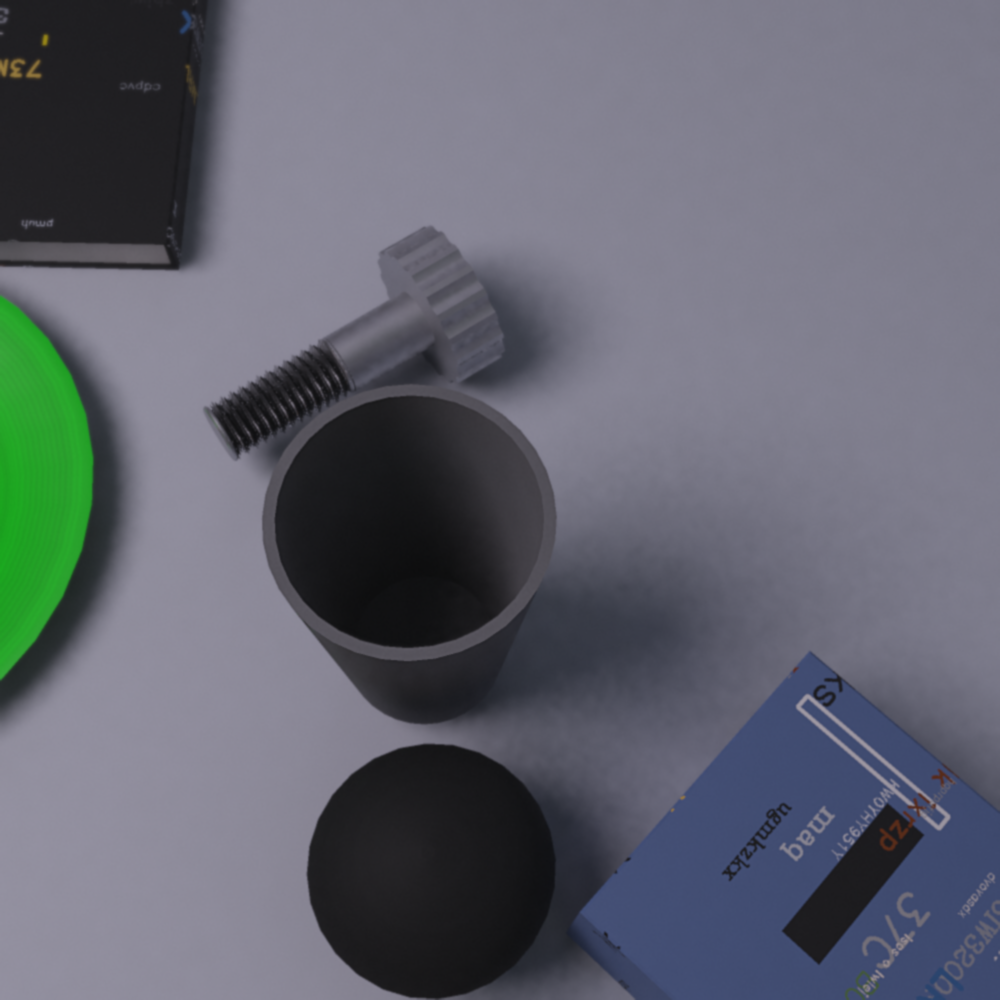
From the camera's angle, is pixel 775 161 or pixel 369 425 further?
pixel 775 161

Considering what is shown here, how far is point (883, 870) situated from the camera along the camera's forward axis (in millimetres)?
370

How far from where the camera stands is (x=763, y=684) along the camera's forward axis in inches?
17.77

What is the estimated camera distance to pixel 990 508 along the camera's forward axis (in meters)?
0.473

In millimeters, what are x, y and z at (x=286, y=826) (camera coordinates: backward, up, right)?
(-434, -96, -63)

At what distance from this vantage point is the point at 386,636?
0.451 m

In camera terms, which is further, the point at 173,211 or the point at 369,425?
the point at 173,211

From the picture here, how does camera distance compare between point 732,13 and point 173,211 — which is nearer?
point 173,211

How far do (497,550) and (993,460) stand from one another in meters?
0.177

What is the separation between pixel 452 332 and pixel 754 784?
163mm

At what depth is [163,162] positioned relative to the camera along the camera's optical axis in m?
0.494

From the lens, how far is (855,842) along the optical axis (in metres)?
0.373

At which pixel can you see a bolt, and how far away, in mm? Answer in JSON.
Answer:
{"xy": [374, 343], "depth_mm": 454}

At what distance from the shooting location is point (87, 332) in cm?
49.1

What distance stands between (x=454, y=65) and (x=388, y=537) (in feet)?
0.649

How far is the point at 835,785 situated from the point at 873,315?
0.607 ft

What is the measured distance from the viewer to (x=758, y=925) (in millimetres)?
365

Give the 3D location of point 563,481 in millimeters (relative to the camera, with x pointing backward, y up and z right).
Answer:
(-474, 6, 20)
